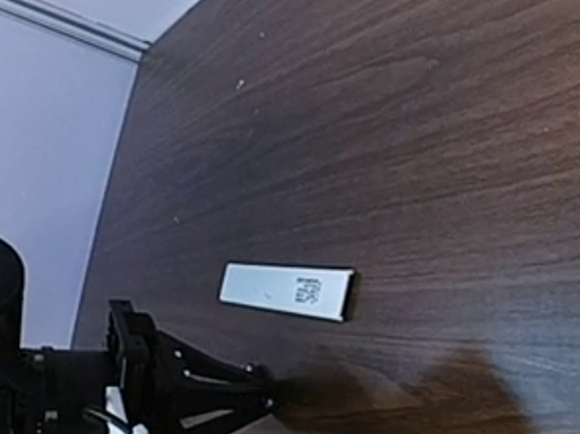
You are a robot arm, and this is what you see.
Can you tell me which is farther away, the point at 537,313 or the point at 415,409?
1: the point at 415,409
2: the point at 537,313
1
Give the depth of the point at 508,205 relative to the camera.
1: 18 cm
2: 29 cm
2
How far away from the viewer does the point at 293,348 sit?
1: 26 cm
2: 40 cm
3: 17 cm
2
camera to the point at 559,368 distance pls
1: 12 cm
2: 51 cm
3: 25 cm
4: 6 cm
3
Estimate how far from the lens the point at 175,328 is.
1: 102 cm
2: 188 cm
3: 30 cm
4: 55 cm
4
